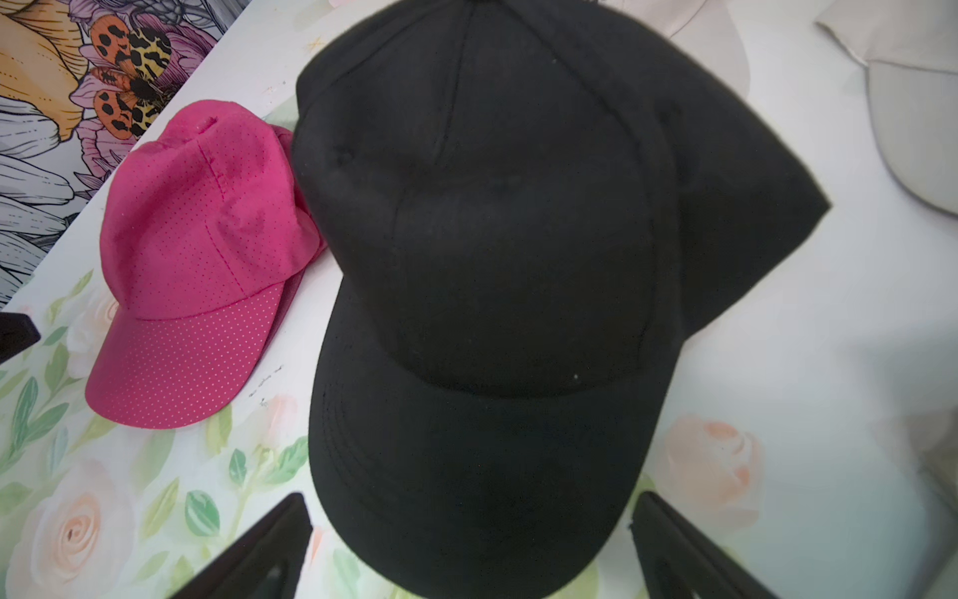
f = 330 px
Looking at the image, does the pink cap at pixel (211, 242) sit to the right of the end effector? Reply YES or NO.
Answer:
NO.
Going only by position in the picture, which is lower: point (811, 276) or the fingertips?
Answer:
In the picture, the fingertips appear lower than point (811, 276).
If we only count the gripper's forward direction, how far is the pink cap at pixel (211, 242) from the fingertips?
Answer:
About 5.8 inches along the axis.
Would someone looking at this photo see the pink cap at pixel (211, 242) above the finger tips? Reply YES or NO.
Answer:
YES.
